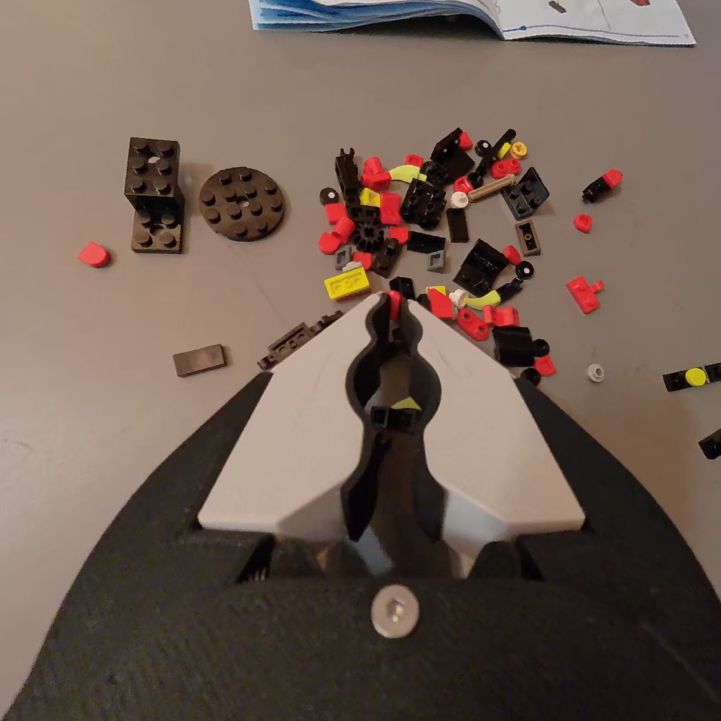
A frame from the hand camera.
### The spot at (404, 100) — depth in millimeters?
Roughly 186 millimeters.

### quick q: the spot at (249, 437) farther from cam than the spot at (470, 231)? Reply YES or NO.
NO.

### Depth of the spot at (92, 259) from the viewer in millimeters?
Roughly 151 millimeters.

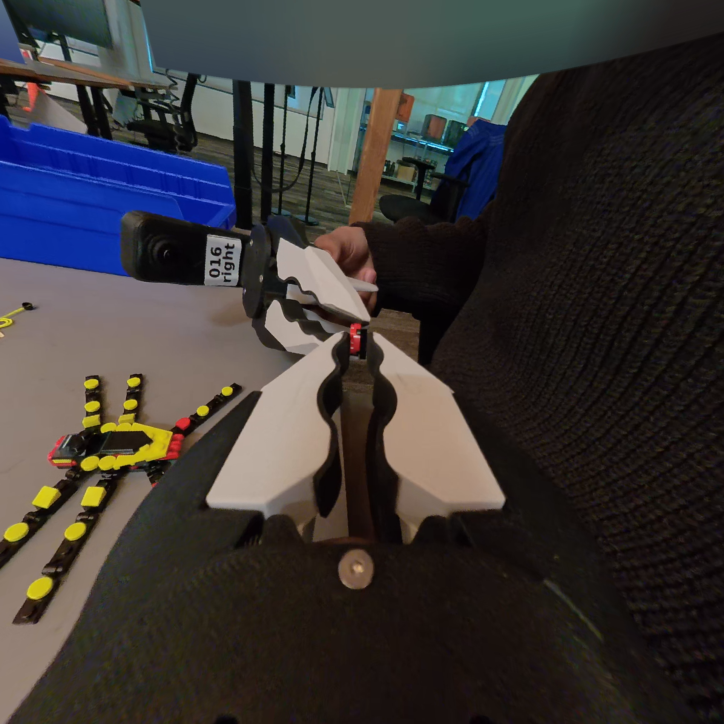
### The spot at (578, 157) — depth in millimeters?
Roughly 162 millimeters.

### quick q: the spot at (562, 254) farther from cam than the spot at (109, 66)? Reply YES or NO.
NO.

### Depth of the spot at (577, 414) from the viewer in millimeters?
Roughly 145 millimeters.

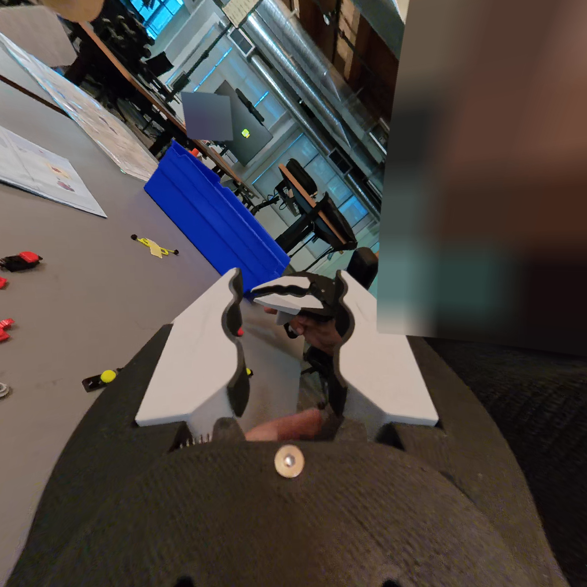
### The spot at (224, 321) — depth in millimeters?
Roughly 93 millimeters.

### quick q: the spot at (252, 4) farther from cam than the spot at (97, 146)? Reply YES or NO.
YES.

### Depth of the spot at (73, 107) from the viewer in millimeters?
Roughly 447 millimeters.

